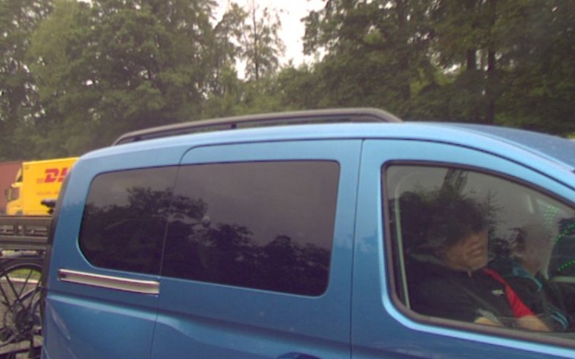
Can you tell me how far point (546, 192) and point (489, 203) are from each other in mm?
163

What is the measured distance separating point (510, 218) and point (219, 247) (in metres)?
1.08

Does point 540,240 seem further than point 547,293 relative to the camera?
No

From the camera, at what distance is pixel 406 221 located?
254cm

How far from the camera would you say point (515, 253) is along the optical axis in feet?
7.46

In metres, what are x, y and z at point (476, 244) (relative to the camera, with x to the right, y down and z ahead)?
(0.58, 0.20, 2.36)

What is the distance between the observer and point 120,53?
59942 millimetres

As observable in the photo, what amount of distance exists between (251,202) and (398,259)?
1.95 ft

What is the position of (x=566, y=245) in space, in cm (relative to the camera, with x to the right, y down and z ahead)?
(79, 18, 222)

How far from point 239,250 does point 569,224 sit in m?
1.24

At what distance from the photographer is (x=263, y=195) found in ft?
9.31

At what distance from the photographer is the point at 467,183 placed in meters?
2.39

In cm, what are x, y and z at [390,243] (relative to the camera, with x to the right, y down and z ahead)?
(35, 21, 261)

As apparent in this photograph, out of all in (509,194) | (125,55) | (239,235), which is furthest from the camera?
(125,55)

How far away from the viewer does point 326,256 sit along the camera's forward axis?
283 cm

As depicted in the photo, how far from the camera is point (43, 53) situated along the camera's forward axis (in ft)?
228

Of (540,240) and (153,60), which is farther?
(153,60)

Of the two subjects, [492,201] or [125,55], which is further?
[125,55]

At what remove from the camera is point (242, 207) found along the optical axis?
279 centimetres

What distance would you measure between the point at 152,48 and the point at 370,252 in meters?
60.2

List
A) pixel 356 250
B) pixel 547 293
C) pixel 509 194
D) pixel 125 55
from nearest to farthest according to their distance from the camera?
pixel 509 194 → pixel 356 250 → pixel 547 293 → pixel 125 55

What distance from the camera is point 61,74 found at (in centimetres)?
6243

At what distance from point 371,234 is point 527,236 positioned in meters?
0.64
